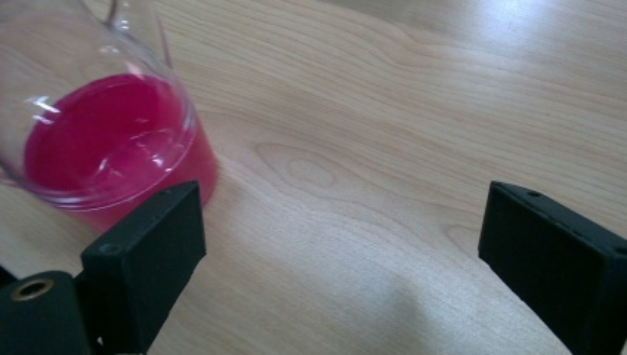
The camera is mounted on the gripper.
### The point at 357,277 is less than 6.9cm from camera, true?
no

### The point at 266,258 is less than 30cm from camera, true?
yes

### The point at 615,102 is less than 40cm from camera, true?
yes

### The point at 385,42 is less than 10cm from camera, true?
no

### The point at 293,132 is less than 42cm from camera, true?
yes

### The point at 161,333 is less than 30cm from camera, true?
yes

